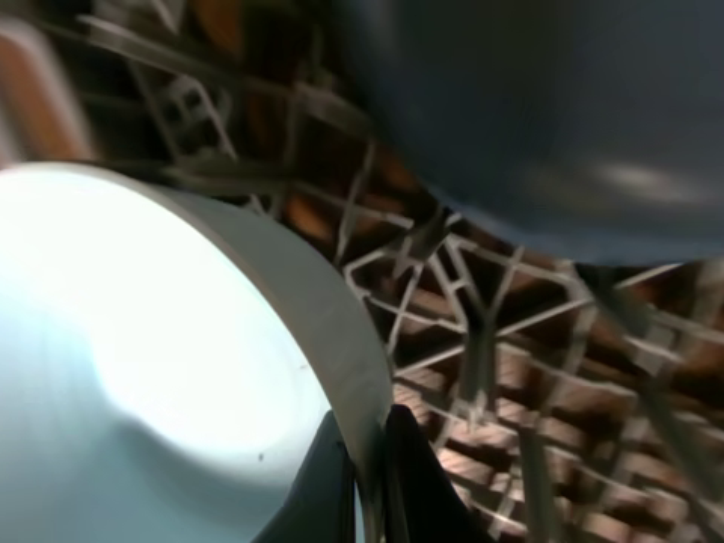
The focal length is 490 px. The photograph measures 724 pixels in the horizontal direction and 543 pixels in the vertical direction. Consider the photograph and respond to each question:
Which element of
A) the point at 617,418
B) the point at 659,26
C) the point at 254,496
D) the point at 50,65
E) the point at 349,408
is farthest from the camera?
the point at 617,418

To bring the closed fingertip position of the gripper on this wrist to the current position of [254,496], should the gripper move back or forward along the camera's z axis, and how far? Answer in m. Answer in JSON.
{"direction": "forward", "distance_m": 0.040}

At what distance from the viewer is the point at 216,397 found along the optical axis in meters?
0.134

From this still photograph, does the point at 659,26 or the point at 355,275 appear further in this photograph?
the point at 355,275

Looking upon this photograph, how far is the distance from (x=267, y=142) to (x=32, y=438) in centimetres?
15.7

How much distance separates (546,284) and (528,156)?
96mm

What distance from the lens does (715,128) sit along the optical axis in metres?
0.115

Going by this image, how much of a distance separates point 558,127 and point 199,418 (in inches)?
4.90

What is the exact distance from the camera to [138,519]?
0.134m

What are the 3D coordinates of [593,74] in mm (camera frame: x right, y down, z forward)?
(57, -49, 118)

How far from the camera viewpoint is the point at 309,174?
234mm

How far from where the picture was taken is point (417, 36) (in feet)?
0.428

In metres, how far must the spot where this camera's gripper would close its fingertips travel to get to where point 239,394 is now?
0.050

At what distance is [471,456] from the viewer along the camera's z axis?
24.4cm

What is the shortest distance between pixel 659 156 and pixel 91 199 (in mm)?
134

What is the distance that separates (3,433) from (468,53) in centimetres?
15.6

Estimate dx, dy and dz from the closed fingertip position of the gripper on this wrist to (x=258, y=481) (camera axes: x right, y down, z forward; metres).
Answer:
(-0.031, 0.023, 0.040)

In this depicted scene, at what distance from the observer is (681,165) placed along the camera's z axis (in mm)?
119

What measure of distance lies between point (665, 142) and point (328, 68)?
0.150 metres

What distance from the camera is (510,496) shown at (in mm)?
239

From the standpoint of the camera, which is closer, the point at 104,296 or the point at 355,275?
the point at 104,296

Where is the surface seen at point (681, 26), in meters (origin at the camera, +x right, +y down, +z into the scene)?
(0.075, -0.057, 0.111)

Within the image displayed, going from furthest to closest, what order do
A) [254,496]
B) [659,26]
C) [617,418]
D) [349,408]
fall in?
[617,418], [254,496], [659,26], [349,408]

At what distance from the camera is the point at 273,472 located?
5.25 inches

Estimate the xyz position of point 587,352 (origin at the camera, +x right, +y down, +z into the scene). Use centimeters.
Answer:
(10.2, 3.6, 21.8)

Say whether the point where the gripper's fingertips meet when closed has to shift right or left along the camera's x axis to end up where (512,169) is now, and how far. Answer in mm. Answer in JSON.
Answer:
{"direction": "right", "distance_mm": 40}
